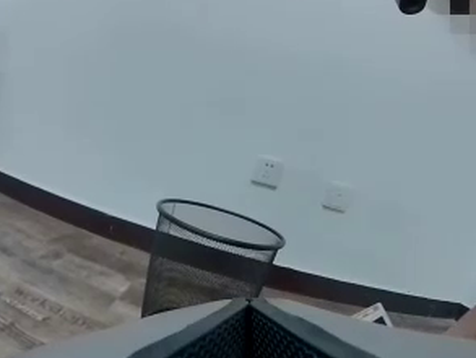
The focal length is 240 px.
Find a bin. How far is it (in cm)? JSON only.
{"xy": [212, 253], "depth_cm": 34.2}
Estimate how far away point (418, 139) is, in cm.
84.1
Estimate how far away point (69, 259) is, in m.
0.59
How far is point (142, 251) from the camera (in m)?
0.80
